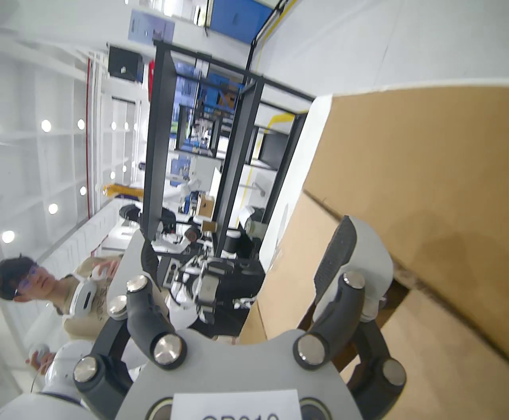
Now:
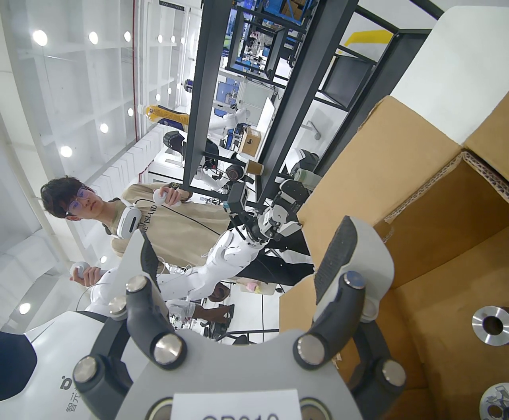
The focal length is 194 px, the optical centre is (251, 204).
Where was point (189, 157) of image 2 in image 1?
[145, 224]
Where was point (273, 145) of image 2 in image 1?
[222, 205]
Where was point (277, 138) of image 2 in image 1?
[223, 199]
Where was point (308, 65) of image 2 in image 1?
[237, 142]
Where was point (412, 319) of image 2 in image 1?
hidden
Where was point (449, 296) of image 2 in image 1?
hidden
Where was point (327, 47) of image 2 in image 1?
[246, 131]
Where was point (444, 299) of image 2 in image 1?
hidden
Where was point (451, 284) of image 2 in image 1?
hidden
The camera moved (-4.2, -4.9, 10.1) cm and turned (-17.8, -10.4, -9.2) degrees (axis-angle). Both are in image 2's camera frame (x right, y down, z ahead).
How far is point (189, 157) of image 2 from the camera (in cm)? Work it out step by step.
Match in image 1: (145, 224)
Lens distortion: small
Corrected for the turn = (145, 224) rotated by (17.8, 10.4, 9.2) degrees = (188, 150)
Disparity in y = 150 - 157 = -7 px, too small to triangulate
Depth by eye ≈ 70.3 cm
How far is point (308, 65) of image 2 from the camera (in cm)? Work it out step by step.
Match in image 1: (237, 142)
Lens distortion: too large to triangulate
Depth by eye ≈ 59.8 cm
